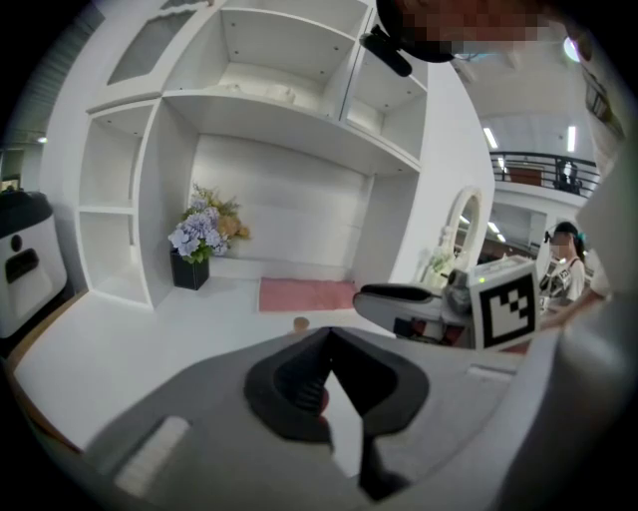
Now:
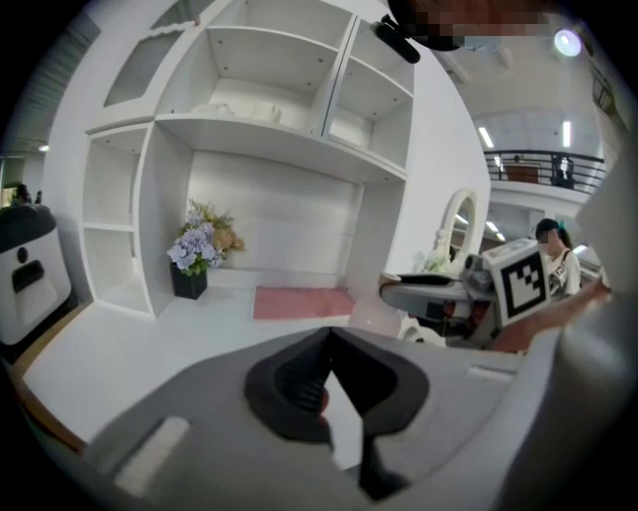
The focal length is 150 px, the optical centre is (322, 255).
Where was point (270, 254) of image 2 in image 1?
[276, 244]
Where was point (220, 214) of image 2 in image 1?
[225, 200]
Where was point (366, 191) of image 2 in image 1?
[376, 182]
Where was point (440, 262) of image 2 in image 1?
[445, 259]
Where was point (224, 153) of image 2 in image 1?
[232, 137]
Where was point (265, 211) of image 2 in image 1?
[273, 198]
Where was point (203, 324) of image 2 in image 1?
[205, 316]
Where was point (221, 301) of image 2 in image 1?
[224, 292]
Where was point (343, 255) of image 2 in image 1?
[350, 248]
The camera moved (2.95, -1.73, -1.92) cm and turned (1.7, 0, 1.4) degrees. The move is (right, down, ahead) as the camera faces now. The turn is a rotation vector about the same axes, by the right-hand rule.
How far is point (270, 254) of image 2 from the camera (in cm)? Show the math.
Same point in image 1: (276, 244)
Lens distortion: small
Corrected for the turn = (276, 244) rotated by (-1.7, 0, -1.4) degrees = (276, 250)
Disparity in x = 276 - 270 = 6 px, too small to triangulate
Estimated depth ≈ 56.5 cm
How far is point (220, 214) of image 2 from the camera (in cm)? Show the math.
Same point in image 1: (225, 200)
Lens distortion: too large to triangulate
Estimated depth ≈ 45.8 cm
